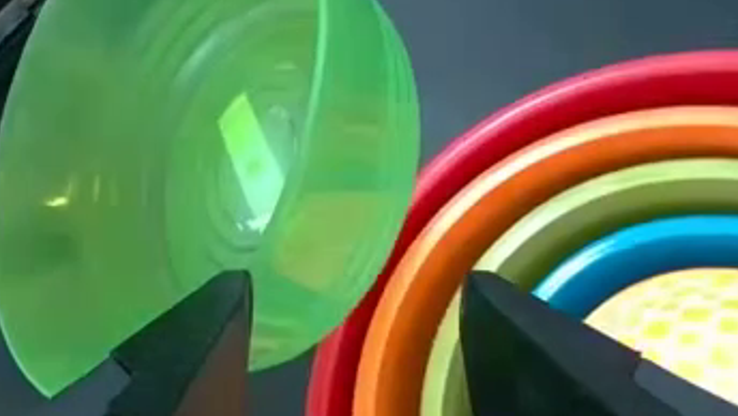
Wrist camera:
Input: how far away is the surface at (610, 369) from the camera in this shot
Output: That's 7.5 centimeters.
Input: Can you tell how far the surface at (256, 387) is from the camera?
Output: Around 36.5 centimeters.
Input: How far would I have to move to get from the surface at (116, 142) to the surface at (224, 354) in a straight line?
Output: I get 16.1 centimeters.
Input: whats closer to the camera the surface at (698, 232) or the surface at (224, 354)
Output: The surface at (224, 354) is nearer.
